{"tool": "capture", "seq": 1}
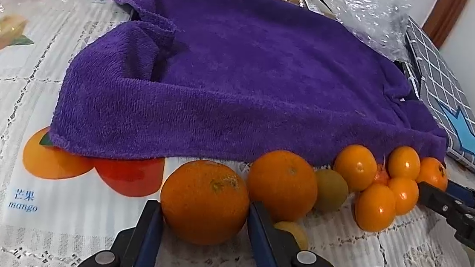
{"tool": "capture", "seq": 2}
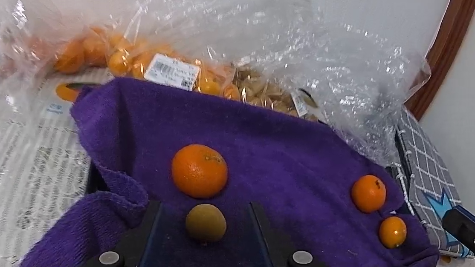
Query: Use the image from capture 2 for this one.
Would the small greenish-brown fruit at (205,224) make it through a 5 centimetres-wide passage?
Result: Yep
